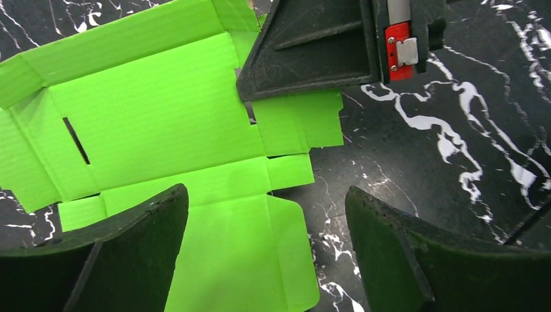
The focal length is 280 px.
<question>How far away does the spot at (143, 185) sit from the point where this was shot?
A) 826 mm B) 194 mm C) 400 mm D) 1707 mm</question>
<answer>B</answer>
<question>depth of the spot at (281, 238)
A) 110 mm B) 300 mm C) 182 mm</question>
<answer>C</answer>
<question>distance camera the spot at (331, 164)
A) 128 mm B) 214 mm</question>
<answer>B</answer>
